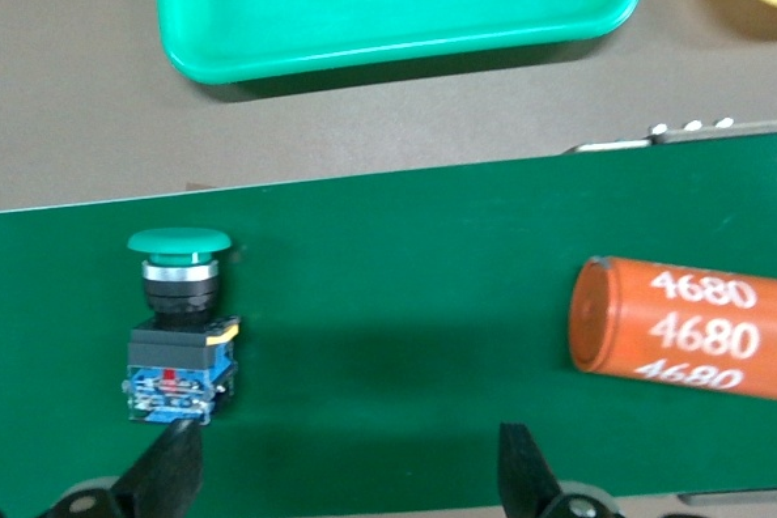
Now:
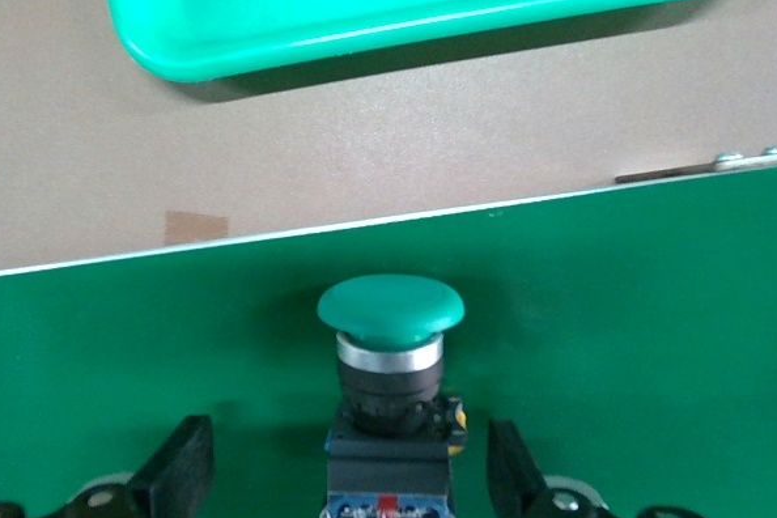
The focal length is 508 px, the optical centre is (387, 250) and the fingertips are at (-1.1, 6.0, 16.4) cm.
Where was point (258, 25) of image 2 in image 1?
[267, 46]
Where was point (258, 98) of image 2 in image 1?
[263, 101]
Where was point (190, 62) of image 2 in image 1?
[214, 69]
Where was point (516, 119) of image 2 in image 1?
[456, 124]
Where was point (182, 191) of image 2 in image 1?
[200, 168]
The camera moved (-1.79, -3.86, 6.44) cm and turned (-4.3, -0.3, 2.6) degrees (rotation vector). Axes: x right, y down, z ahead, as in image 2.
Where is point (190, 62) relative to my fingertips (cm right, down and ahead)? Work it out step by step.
In image 1: (214, 69)
Lens distortion: small
Corrected for the turn = (214, 69) rotated by (4.3, 0.3, -2.6) degrees = (203, 33)
Shift in y = 33 - 62 = -29 px
Pixels from centre = 33 - 250 = -217 px
Depth = (focal length * move down - pixels from centre * move ahead) / shift = (508 * (-3.86) - (-217) * 6.44) / (-29) = (-1960.88 - (-1397.48)) / (-29) = -563.4 / (-29) = 19.4 cm
Right of the camera = (x - centre x) * depth / focal length = (190 - 387) * 19.4 / 508 = -7.5 cm
Down from the camera = (y - centre y) * depth / focal length = (62 - 250) * 19.4 / 508 = -7.2 cm
From the fingertips = (right, down, depth) - fingertips = (-7.5, -7.2, 19.4) - (-1.1, 6.0, 16.4) = (-6.4, -13.2, 3.0) cm
Would closing now pinch that exact spot? no
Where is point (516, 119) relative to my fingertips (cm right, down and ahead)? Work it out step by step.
In image 1: (456, 124)
Lens distortion: small
Corrected for the turn = (456, 124) rotated by (4.3, 0.3, -2.6) degrees = (453, 79)
Shift in x = 453 - 516 = -63 px
Pixels from centre = 453 - 387 = 66 px
Depth = (focal length * move right - pixels from centre * move ahead) / shift = (508 * (-1.79) - 66 * 6.44) / (-63) = (-909.32 - 425.04) / (-63) = -1334.36 / (-63) = 21.2 cm
Right of the camera = (x - centre x) * depth / focal length = (516 - 387) * 21.2 / 508 = 5.4 cm
Down from the camera = (y - centre y) * depth / focal length = (119 - 250) * 21.2 / 508 = -5.5 cm
From the fingertips = (right, down, depth) - fingertips = (5.4, -5.5, 21.2) - (-1.1, 6.0, 16.4) = (6.5, -11.5, 4.8) cm
Would closing now pinch that exact spot? no
